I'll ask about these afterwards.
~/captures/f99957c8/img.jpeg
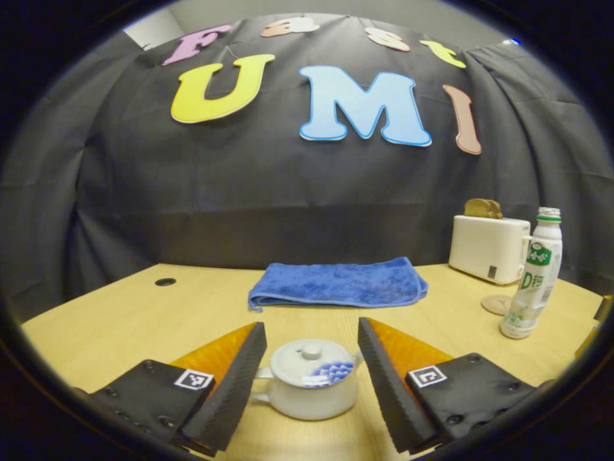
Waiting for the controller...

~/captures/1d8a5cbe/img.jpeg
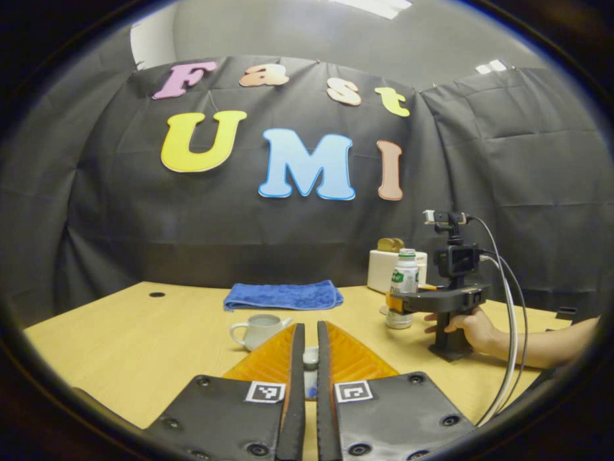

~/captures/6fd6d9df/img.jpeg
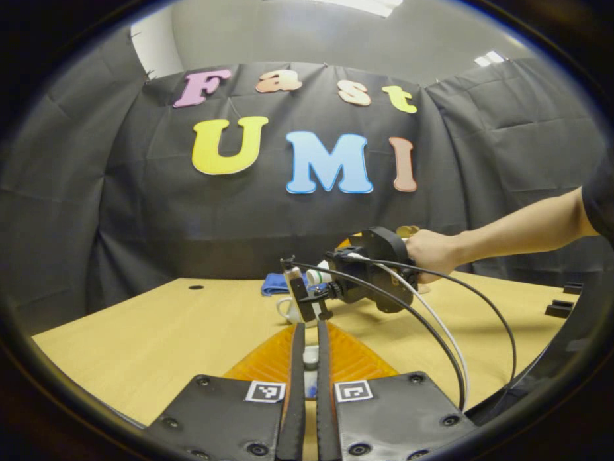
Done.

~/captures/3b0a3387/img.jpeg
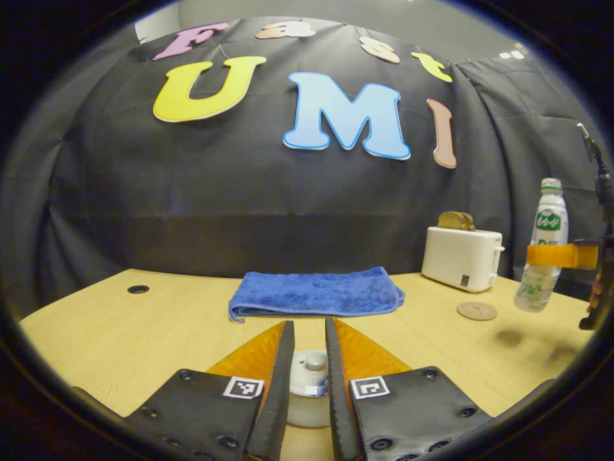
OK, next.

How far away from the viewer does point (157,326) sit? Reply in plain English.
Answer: Maybe 0.256 meters.
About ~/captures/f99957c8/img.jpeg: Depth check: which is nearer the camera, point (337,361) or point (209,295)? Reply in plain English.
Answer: That's point (337,361).
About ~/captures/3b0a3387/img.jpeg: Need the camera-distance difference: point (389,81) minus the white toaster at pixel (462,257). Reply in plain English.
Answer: Looks like 0.112 meters.
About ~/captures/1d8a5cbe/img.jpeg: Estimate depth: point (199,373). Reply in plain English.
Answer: It's about 0.229 meters away.
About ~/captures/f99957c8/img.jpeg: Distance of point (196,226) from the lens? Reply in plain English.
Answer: 0.546 meters or so.
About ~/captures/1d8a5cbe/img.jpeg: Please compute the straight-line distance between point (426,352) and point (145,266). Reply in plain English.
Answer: Roughly 0.959 meters.
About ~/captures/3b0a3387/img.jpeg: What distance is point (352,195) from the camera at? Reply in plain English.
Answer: Somewhere near 0.543 meters.
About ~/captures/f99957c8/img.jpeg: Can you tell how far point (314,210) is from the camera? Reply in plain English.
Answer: Maybe 0.532 meters.
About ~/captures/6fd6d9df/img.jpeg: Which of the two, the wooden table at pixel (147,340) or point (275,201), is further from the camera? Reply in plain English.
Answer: That's point (275,201).
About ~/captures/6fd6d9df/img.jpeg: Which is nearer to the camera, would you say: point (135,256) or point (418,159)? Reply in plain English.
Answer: Point (135,256) is the nearer one.
